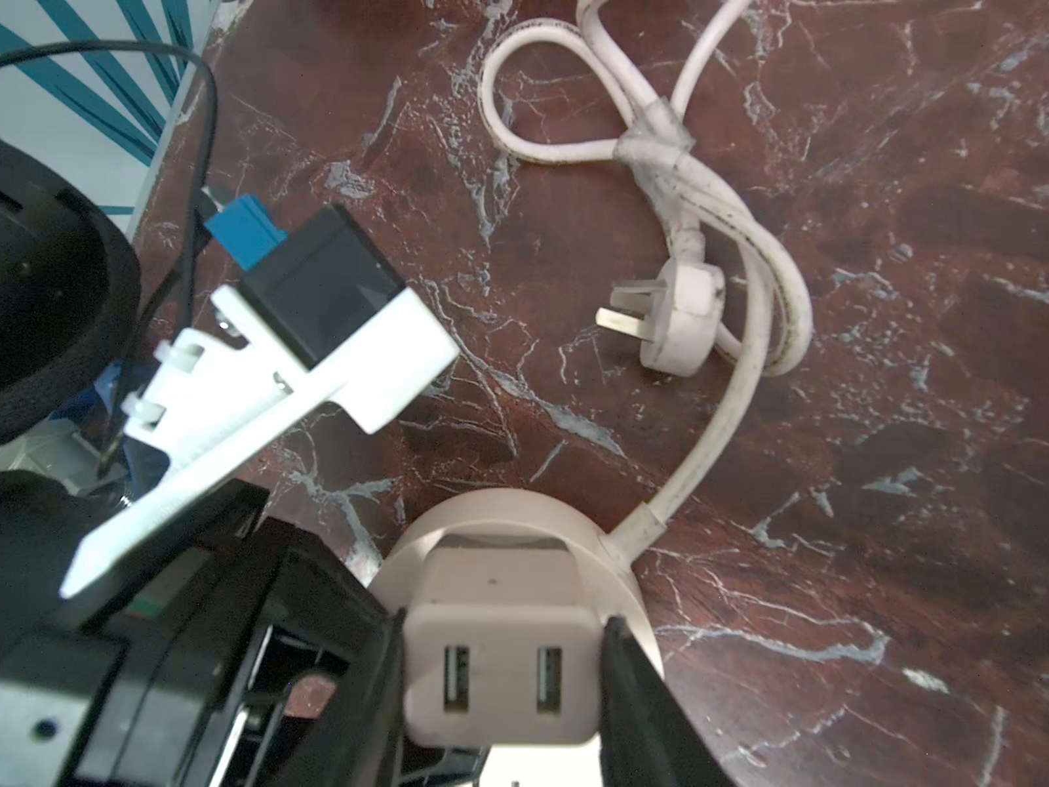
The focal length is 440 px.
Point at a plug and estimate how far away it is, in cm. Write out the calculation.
Position in the image: (501, 624)
Opposite edges: (404, 641), (600, 641)
Apparent size = 600 - 404 = 196 px
Physical size ≈ 3.8 cm
Depth = focal length · physical size / apparent size = 440 · 3.8 / 196 = 8.5 cm
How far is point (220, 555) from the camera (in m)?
0.105
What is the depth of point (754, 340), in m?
0.146
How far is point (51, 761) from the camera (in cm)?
6.3
